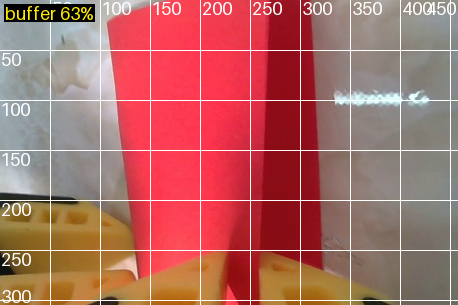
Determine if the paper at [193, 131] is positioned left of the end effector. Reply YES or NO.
YES
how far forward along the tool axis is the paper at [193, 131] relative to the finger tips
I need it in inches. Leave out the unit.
1.4
